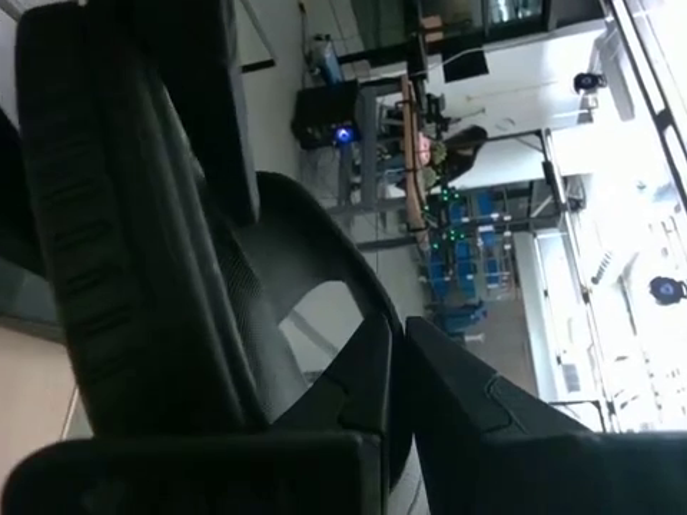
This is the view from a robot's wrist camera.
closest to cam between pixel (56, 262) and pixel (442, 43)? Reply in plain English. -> The nearer one is pixel (56, 262).
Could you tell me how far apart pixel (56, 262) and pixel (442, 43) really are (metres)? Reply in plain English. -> Best guess: 4.46 metres.
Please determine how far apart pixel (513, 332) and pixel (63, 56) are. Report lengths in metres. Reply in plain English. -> Approximately 5.21 metres.
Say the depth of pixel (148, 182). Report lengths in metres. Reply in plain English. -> Pixel (148, 182) sits about 0.06 metres away.
